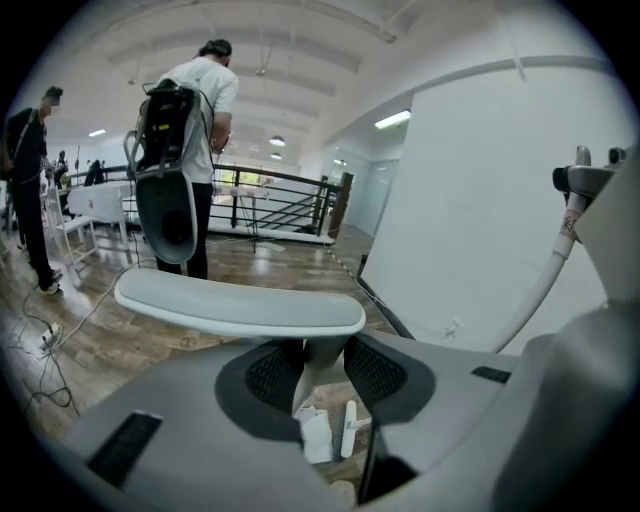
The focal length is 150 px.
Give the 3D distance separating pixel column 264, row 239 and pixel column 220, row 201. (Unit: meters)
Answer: 0.95 m.
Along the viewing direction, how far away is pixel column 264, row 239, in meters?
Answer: 2.21 m.
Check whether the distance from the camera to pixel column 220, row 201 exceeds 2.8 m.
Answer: Nope.
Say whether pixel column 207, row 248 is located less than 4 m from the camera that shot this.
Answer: Yep.
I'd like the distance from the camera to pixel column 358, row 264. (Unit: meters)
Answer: 2.17 m.
